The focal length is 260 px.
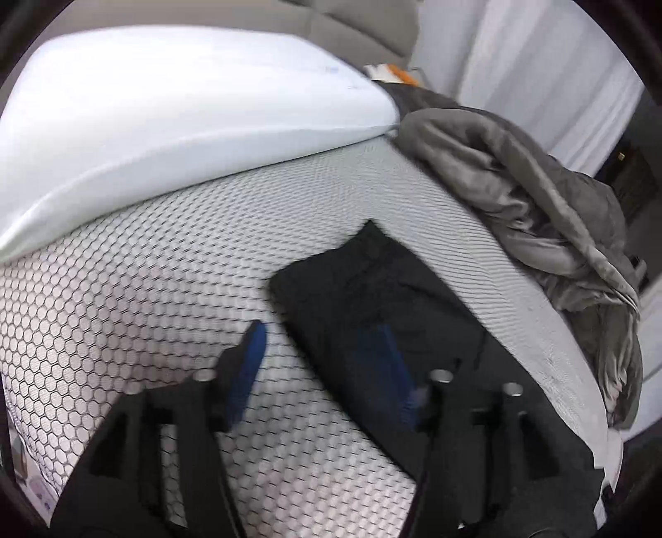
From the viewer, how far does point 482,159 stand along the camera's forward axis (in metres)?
0.466

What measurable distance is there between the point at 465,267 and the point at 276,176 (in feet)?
1.054

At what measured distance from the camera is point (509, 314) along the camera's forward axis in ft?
1.188

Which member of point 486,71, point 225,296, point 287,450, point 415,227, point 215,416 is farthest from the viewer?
point 486,71

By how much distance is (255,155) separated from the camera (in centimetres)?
28.6

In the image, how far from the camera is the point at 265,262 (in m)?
0.227

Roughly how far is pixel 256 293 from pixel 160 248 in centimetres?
9.5

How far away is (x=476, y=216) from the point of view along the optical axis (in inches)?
21.24

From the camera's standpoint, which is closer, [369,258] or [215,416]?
[215,416]

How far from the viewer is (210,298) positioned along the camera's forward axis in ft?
0.605

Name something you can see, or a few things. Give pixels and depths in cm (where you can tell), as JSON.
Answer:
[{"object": "grey blanket", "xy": [538, 215], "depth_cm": 44.2}, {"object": "honeycomb-patterned mattress", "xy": [124, 311], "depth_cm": 14.4}, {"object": "white pillow", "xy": [174, 124], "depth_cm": 18.2}, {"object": "black pants", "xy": [372, 315]}]

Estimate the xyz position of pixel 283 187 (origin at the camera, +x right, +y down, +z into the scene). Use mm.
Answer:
(-52, -93, 303)

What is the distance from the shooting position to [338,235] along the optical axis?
0.290m

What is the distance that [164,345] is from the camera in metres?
0.147

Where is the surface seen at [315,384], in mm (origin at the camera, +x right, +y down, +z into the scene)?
(-8, 92, 179)

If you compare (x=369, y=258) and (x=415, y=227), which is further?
(x=415, y=227)

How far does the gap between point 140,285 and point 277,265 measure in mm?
124

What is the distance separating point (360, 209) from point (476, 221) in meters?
0.359
